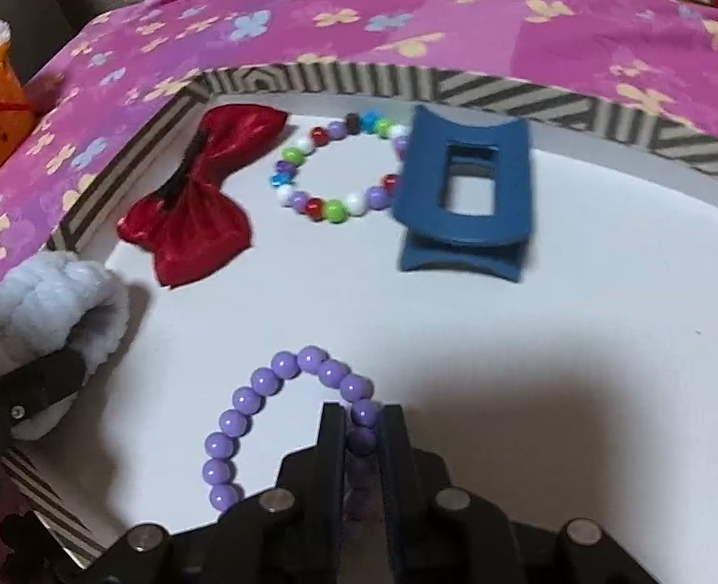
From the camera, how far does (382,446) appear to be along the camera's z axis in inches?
3.75

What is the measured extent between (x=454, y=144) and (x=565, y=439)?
0.113 metres

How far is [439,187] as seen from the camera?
142 millimetres

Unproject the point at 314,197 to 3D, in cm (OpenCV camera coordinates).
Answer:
(-1.9, -4.0, 17.5)

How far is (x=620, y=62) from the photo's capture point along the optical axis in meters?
0.215

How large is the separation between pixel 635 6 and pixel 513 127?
0.287 metres

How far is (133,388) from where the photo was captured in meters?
0.154

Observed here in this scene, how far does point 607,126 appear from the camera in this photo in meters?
0.148

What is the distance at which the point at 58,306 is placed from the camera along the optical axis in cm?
13.1

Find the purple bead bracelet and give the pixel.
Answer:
(263,424)

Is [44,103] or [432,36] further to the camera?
[44,103]

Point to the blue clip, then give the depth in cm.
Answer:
(467, 197), 16.9 cm

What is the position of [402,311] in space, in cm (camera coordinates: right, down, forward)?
(1.5, 0.7, 14.9)

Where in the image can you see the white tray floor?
(617, 319)

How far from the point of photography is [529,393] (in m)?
0.124

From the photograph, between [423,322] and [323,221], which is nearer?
[423,322]

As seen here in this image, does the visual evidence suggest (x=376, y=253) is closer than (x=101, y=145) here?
Yes

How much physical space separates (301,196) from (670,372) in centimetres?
16.1

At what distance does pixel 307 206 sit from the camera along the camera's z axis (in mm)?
175
